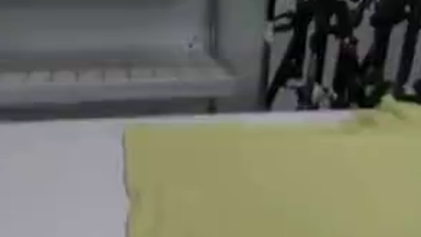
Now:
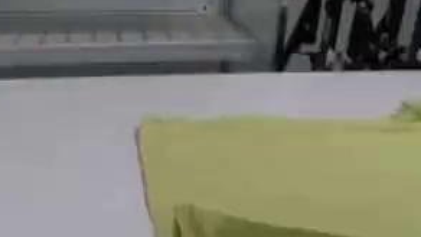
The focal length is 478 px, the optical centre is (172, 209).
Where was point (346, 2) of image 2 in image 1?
[331, 37]
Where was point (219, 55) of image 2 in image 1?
[205, 92]
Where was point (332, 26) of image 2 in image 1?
[317, 61]
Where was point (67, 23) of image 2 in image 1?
[51, 62]
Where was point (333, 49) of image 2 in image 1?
[320, 84]
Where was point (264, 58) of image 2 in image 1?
[250, 95]
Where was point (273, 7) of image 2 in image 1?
[257, 45]
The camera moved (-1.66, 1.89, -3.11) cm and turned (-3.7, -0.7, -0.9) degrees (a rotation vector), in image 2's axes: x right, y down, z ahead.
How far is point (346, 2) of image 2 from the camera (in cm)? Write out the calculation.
Match in image 1: (331, 37)
Lens distortion: small
Without the rotation = (331, 37) rotated by (3.7, 0.7, 0.9) degrees = (345, 3)
Parallax in x = 345 - 346 = -1 px, too small to triangulate
Estimated depth: about 111.9 cm
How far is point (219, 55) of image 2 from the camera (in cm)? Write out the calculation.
Match in image 1: (205, 92)
Lens distortion: small
Without the rotation = (205, 92) rotated by (3.7, 0.7, 0.9) degrees = (214, 59)
Parallax in x = 214 - 219 = -5 px, too small to triangulate
Estimated depth: about 105.1 cm
